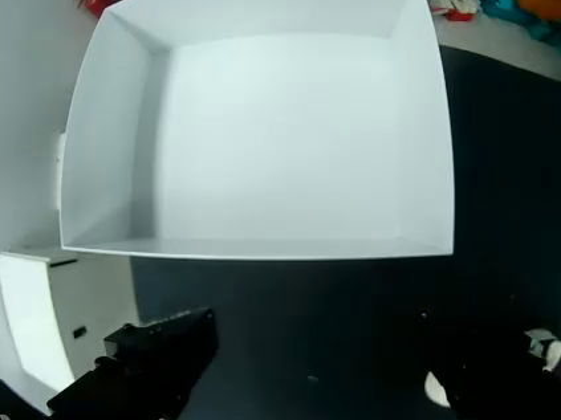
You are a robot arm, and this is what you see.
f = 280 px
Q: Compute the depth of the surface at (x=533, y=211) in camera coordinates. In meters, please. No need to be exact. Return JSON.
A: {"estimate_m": 0.30}
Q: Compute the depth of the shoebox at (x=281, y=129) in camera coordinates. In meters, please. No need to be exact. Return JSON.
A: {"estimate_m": 0.35}
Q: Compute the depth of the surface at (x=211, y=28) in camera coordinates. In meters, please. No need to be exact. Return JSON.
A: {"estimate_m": 0.33}
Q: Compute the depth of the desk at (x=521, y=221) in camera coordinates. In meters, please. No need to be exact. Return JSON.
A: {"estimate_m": 0.30}
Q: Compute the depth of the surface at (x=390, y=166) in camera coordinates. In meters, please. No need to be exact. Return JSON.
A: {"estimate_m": 0.33}
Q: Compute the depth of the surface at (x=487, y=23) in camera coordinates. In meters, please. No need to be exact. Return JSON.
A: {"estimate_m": 0.98}
